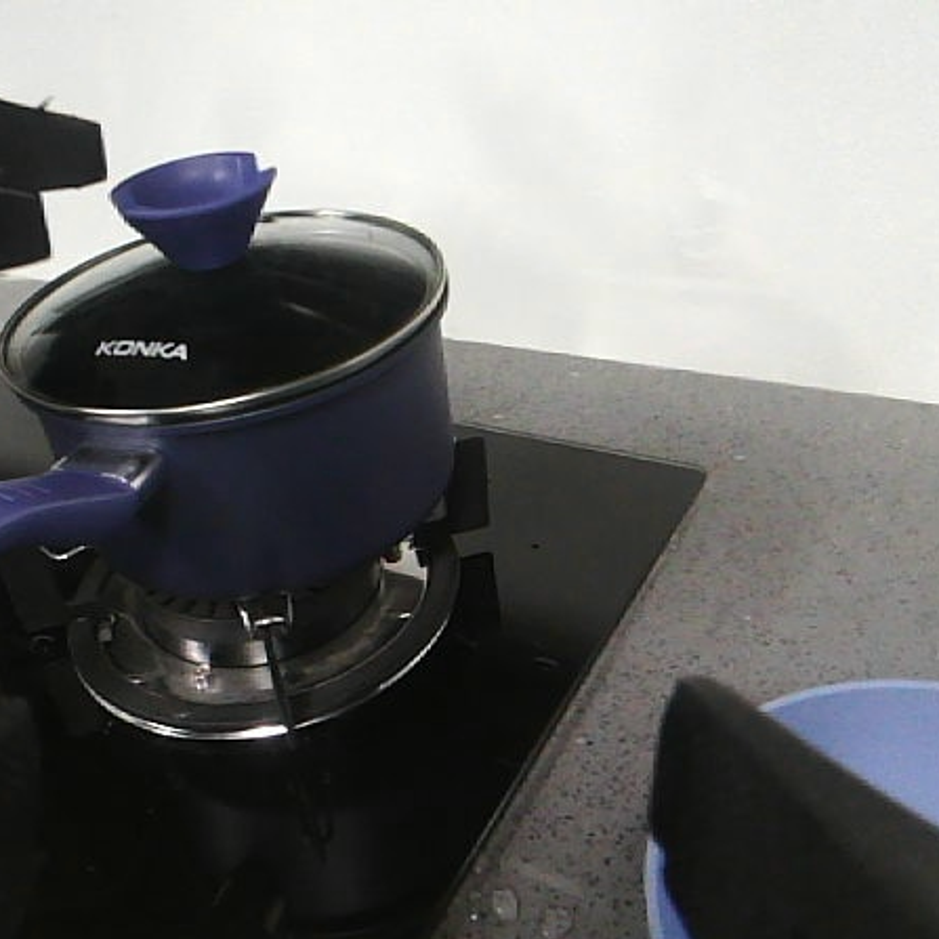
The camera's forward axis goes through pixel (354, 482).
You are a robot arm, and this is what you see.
Q1. Describe the purple-blue lid knob's position with the gripper's fingertips as the reference point: three values x, y, z in inches, camera axes x right, y down, z forward.
A1. (-2.5, -5.5, 11.0)

